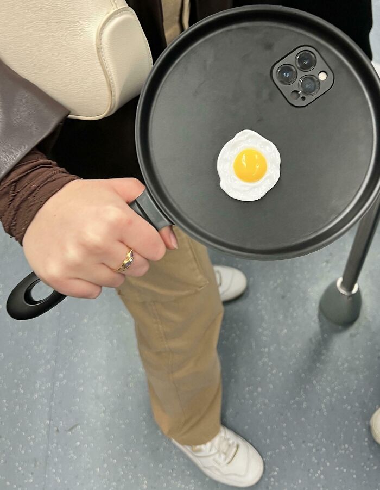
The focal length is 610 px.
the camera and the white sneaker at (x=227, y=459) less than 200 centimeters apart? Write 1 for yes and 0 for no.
1
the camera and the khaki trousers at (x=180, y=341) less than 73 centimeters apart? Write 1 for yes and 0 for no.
0
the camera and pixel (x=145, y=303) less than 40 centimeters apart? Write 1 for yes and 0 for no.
0
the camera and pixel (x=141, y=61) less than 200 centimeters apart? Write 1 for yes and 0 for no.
1
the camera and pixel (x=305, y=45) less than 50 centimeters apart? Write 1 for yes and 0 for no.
0
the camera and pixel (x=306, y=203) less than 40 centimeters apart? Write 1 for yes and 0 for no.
0
